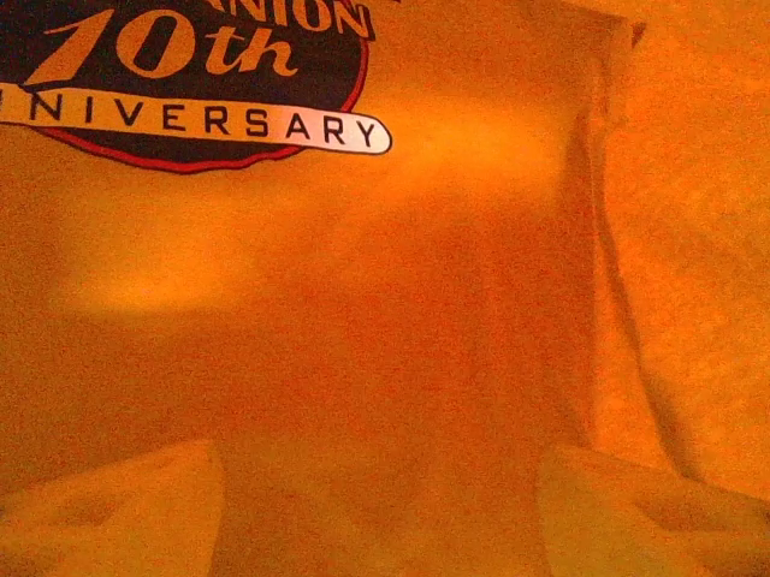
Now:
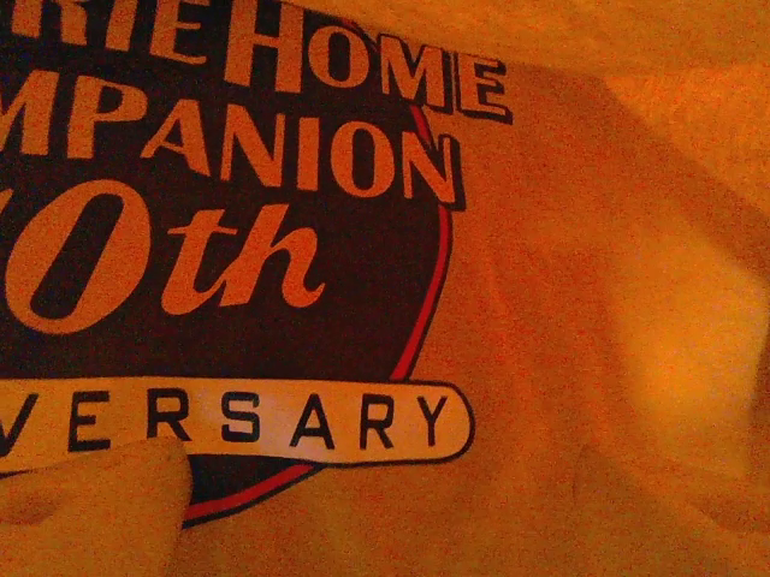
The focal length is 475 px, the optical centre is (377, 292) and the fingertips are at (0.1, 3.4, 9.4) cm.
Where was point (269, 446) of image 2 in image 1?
[274, 137]
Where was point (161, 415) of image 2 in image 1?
[212, 120]
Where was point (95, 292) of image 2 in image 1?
[168, 60]
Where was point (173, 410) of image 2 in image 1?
[219, 118]
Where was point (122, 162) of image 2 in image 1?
[173, 2]
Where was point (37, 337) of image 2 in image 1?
[139, 77]
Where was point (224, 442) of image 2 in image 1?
[248, 136]
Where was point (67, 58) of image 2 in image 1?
out of view
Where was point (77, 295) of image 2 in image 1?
[158, 60]
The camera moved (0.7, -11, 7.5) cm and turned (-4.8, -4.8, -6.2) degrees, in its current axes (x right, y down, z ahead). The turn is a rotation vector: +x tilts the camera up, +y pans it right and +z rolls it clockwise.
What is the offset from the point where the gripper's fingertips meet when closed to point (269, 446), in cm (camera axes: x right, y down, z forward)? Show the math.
Same point in image 1: (274, 137)
Lens distortion: small
Without the rotation = (274, 137) rotated by (4.8, 4.8, 6.2) degrees = (332, 86)
Parallax in y = 86 − 446 = -360 px
Pixels from centre = 86 − 292 = -206 px
Depth = (focal length × move down − pixels from centre × move ahead) / parallax = (475 × (-11) − (-206) × 7.5) / (-360) = (-5225 − (-1545)) / (-360) = -3680 / (-360) = 10.2 cm
Right of the camera = (x − centre x) × depth / focal length = (269 − 377) × 10.2 / 475 = -2.3 cm
Down from the camera = (y − centre y) × depth / focal length = (446 − 292) × 10.2 / 475 = 3.3 cm
From the fingertips = (right, down, depth) − fingertips = (-2.3, 3.3, 10.2) − (0.1, 3.4, 9.4) = (-2.4, -0.1, 0.8) cm
If I closed now, would that point be between the fingertips? maybe
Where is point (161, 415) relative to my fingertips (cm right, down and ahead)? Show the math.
Same point in image 1: (212, 120)
Lens distortion: small
Without the rotation = (212, 120) rotated by (4.8, 4.8, 6.2) degrees = (272, 63)
Parallax in y = 63 − 415 = -352 px
Pixels from centre = 63 − 292 = -229 px
Depth = (focal length × move down − pixels from centre × move ahead) / parallax = (475 × (-11) − (-229) × 7.5) / (-352) = (-5225 − (-1717.5)) / (-352) = -3507.5 / (-352) = 10.0 cm
Right of the camera = (x − centre x) × depth / focal length = (161 − 377) × 10.0 / 475 = -4.5 cm
Down from the camera = (y − centre y) × depth / focal length = (415 − 292) × 10.0 / 475 = 2.6 cm
From the fingertips = (right, down, depth) − fingertips = (-4.5, 2.6, 10.0) − (0.1, 3.4, 9.4) = (-4.6, -0.8, 0.6) cm
If I closed now, would that point be between the fingertips? maybe
